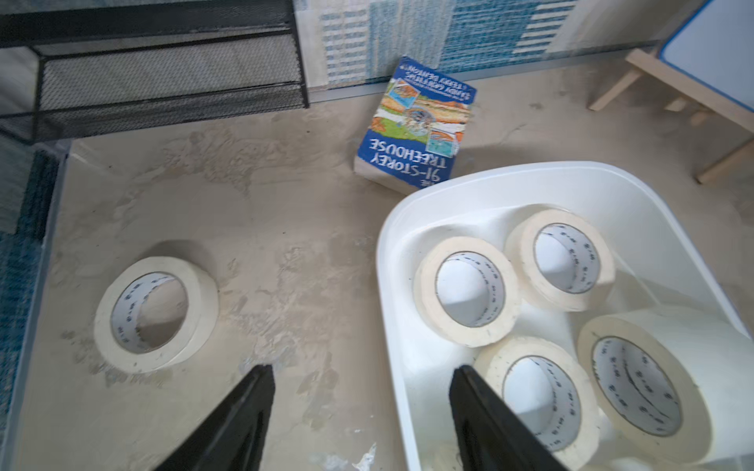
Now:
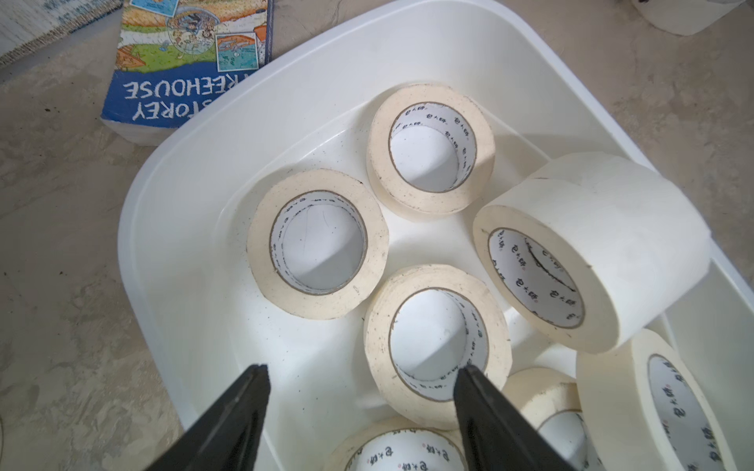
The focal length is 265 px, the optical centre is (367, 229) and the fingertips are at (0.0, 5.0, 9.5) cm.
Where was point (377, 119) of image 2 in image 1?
[529, 222]
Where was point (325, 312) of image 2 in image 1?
[462, 338]
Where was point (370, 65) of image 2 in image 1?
[541, 189]
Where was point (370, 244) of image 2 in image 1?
[506, 306]
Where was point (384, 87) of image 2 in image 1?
[536, 202]
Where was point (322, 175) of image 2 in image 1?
[483, 244]
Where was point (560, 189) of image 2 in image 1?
[676, 328]
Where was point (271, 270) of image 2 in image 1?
[432, 292]
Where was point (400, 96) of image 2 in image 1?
[550, 213]
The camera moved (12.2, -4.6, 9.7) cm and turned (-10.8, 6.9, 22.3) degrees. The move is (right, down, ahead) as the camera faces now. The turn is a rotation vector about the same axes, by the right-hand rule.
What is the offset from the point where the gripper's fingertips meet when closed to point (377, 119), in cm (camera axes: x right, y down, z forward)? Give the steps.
Same point in image 1: (529, 222)
Lens distortion: small
With the camera's turn undone = (529, 222) rotated by (10.8, -6.9, -22.3) degrees = (471, 120)
Parallax in x = 471 - 377 = 94 px
Pixels from centre = 471 - 367 = 104 px
Depth = (focal length * move right - pixels from centre * move ahead) / parallax = (265 * 12.2 - 104 * 9.7) / 94 = (3233 - 1008.8) / 94 = 2224.2 / 94 = 23.7 cm
Right of the camera ~ 0.9 cm
Down from the camera ~ -9.2 cm
Offset = (right, down, depth) - fingertips = (0.9, -9.2, 23.7) - (0.0, 5.0, 9.5) = (0.9, -14.2, 14.2) cm
Would the fingertips close on that exact spot? no
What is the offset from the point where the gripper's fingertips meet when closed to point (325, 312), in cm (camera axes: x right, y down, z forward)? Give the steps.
Same point in image 1: (462, 338)
Lens distortion: small
With the camera's turn undone = (462, 338) rotated by (10.8, -6.9, -22.3) degrees = (447, 247)
Parallax in x = 447 - 325 = 122 px
Pixels from centre = 447 - 367 = 80 px
Depth = (focal length * move right - pixels from centre * move ahead) / parallax = (265 * 12.2 - 80 * 9.7) / 122 = (3233 - 776) / 122 = 2457 / 122 = 20.1 cm
Right of the camera ~ -3.2 cm
Down from the camera ~ 5.9 cm
Offset = (right, down, depth) - fingertips = (-3.2, 5.9, 20.1) - (0.0, 5.0, 9.5) = (-3.2, 0.9, 10.6) cm
Would the fingertips close on that exact spot? no
